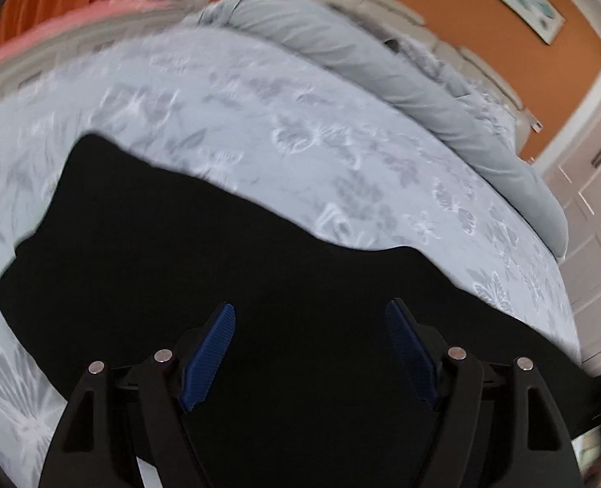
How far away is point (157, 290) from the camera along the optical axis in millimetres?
154

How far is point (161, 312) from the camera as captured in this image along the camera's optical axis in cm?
14.7

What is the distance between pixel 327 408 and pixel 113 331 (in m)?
0.151

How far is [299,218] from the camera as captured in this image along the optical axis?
0.258m

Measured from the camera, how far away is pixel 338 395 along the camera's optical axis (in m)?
0.157

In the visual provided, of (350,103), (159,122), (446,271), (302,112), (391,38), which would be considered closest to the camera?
(159,122)

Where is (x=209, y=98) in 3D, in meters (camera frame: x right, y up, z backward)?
(-0.141, 0.219, -0.327)

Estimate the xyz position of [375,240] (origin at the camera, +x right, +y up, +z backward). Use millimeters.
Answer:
(85, 4, -283)

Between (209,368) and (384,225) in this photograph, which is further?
(384,225)

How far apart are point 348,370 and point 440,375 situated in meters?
0.119

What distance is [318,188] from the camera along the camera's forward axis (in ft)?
0.970

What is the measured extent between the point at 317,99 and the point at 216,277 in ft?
1.456

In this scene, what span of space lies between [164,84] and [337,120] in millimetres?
318

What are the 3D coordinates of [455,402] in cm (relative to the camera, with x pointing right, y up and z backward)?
(3.9, -4.1, -4.7)

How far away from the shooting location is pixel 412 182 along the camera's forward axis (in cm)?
40.6

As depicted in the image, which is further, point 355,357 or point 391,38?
point 391,38

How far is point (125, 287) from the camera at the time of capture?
0.476ft

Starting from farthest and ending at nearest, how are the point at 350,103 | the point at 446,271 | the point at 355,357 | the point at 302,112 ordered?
1. the point at 350,103
2. the point at 302,112
3. the point at 446,271
4. the point at 355,357

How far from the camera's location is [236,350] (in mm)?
155

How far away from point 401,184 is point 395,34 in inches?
41.41

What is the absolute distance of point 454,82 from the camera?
0.870 m

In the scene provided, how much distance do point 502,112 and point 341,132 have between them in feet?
4.635

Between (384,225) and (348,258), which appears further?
(384,225)
